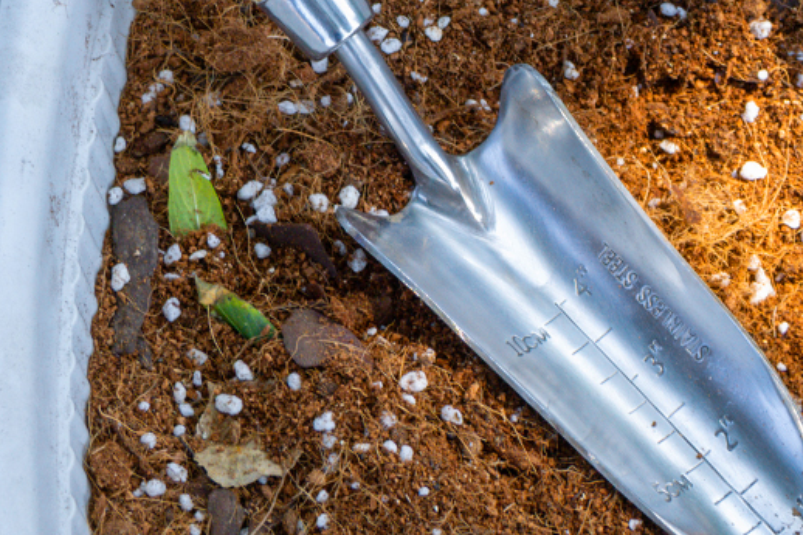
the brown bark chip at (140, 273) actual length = 1.5in
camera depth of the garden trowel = 17.2in
